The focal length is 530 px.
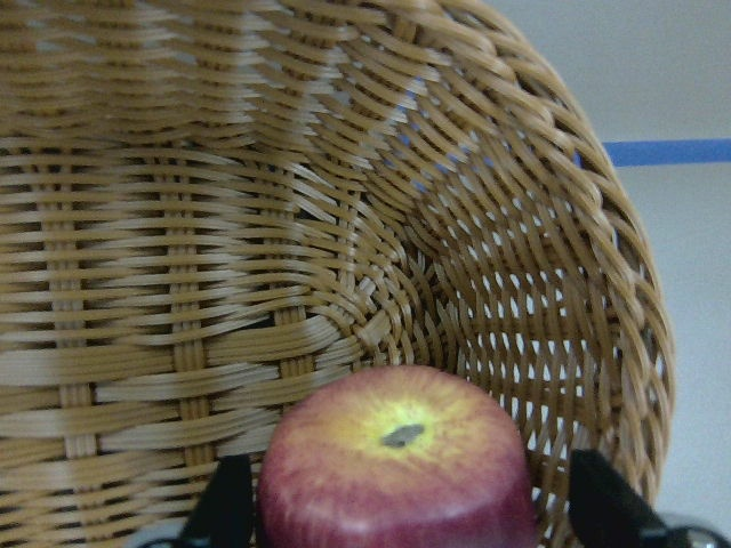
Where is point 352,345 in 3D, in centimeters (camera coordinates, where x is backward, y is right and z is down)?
(-18.4, -0.5, 2.5)

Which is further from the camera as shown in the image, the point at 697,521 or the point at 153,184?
the point at 697,521

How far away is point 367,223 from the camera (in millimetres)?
187

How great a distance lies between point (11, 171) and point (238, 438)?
0.107 m

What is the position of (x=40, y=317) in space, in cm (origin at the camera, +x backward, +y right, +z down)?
(-15.6, -9.6, 1.3)

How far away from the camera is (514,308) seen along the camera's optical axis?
0.584 ft

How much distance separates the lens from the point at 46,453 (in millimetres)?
162

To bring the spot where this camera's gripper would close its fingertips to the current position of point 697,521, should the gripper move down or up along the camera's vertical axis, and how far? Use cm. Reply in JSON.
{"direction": "down", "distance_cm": 6.7}

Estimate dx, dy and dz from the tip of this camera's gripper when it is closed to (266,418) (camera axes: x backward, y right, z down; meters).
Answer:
(-0.019, -0.046, -0.009)

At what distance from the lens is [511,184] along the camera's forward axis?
152mm

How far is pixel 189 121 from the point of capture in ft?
0.529

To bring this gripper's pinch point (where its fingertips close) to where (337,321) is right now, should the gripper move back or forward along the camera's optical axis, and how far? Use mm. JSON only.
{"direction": "forward", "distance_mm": 21}

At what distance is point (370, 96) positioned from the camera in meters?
0.149

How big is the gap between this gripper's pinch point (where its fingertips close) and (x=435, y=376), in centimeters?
2.8

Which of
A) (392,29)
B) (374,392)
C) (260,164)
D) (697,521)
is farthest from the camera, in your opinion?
(697,521)

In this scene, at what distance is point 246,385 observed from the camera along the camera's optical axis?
0.577 feet

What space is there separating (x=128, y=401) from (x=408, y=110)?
123 mm

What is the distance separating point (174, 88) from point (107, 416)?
100mm

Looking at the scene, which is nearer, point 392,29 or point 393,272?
point 392,29

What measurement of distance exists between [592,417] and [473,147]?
0.287ft

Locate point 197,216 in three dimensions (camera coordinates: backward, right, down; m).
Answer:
(-0.170, -0.055, -0.018)

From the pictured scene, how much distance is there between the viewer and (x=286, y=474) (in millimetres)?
138

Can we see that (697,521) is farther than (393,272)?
Yes

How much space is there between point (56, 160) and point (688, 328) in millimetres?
265

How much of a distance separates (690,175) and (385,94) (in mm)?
167

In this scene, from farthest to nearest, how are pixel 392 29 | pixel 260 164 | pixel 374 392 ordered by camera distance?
pixel 260 164, pixel 374 392, pixel 392 29

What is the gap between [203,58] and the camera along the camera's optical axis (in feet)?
0.458
